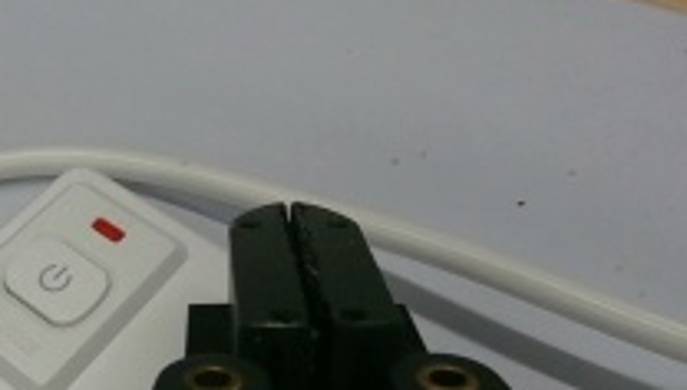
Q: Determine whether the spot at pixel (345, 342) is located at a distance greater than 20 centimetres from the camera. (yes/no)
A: No.
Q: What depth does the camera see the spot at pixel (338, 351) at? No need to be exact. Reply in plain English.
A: Estimated at 8 centimetres.
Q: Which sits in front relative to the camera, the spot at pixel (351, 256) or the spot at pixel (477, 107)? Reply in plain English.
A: The spot at pixel (351, 256).
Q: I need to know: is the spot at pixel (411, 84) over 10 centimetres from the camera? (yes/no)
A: Yes.
